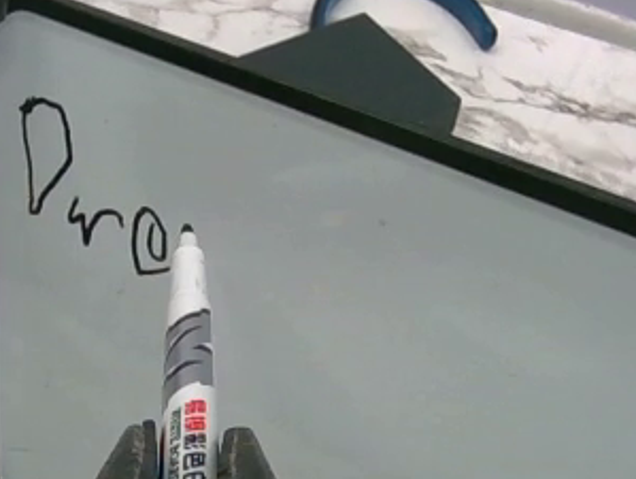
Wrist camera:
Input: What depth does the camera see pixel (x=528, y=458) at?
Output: 21.0cm.
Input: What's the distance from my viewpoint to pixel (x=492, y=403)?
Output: 20.8cm.
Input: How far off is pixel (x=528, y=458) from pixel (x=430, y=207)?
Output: 7.0cm.
